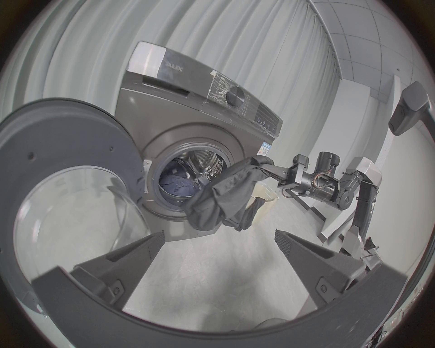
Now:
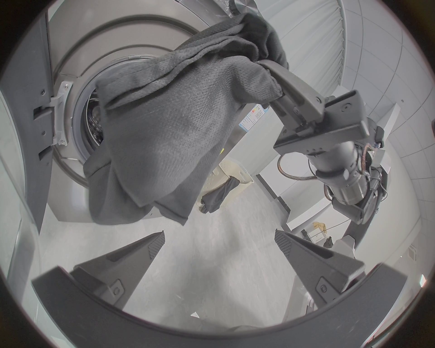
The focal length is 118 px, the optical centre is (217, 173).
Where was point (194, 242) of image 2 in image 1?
[232, 254]
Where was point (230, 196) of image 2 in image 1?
[260, 214]
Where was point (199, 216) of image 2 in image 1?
[235, 234]
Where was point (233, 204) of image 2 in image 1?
[265, 221]
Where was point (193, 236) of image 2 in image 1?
[231, 250]
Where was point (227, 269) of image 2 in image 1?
[262, 277]
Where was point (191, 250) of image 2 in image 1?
[230, 261]
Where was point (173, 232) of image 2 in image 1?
[214, 247]
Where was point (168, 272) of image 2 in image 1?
[212, 278]
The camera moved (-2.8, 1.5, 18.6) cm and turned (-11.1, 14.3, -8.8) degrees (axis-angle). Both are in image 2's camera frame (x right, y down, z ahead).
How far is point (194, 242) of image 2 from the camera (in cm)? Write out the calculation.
Match in image 1: (232, 254)
Lens distortion: too large to triangulate
Depth by eye ≈ 62.4 cm
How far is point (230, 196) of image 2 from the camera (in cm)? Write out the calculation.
Match in image 1: (260, 214)
Lens distortion: small
With the camera's turn undone = (260, 214) rotated by (11.1, -14.3, 8.8) degrees = (223, 192)
Disparity in x = 223 - 230 = -7 px, too small to triangulate
Depth by eye ≈ 95.4 cm
